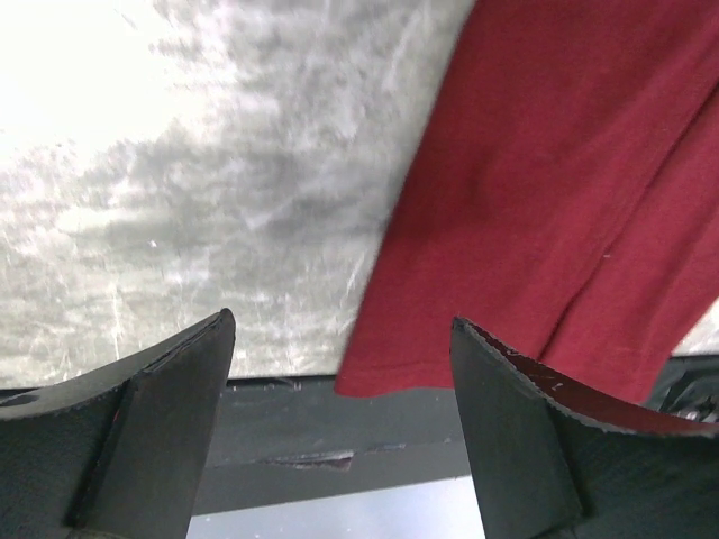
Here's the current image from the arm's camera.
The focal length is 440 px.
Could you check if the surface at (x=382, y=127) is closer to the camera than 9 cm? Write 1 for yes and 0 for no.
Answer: 0
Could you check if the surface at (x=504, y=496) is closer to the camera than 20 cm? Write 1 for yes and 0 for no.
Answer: 1
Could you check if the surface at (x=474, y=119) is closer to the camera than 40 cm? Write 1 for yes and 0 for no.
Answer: 1
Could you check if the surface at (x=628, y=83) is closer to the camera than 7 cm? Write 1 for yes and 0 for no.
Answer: 0
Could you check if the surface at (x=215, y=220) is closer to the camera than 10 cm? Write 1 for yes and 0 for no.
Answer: 0
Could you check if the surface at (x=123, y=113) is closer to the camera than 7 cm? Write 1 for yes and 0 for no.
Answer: 0
